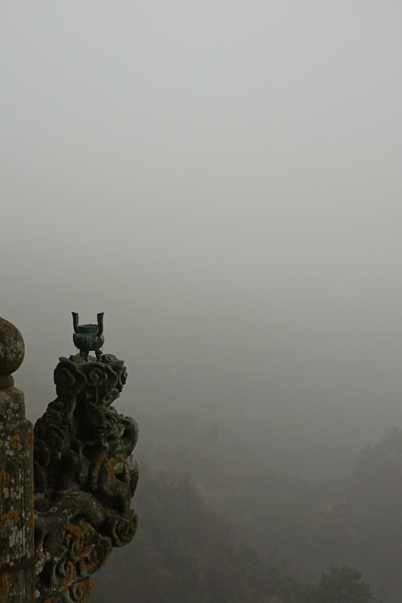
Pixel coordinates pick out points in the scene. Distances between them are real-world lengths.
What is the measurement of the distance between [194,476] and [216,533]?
26203 mm

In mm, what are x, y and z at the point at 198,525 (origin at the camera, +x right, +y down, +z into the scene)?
(-191, 17652, 50129)

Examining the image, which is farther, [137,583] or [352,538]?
[352,538]

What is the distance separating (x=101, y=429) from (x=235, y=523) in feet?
213

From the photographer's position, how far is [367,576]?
198ft

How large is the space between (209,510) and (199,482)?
2023cm

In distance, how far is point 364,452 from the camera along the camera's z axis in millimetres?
79601

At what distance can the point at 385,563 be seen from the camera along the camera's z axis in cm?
6206

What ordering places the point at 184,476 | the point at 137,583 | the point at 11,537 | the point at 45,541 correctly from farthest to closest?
the point at 184,476 > the point at 137,583 > the point at 45,541 > the point at 11,537

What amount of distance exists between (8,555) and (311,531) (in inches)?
2682

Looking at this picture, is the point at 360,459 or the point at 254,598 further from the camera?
the point at 360,459

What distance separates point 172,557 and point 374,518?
32136 millimetres

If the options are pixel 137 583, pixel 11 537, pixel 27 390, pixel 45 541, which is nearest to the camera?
pixel 11 537

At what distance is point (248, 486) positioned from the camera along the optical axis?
76340mm

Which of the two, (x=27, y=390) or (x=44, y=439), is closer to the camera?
(x=44, y=439)

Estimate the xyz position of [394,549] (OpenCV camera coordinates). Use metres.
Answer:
(19.02, 24.57, 63.72)

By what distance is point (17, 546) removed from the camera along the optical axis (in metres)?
3.02

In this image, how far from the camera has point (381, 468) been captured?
7675 centimetres

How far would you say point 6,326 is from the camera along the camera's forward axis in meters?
3.03

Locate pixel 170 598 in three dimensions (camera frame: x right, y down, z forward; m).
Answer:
(-1.91, 19.00, 40.20)

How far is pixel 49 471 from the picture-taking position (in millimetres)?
3985

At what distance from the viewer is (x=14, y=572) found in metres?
2.99

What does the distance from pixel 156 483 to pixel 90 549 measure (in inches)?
2049
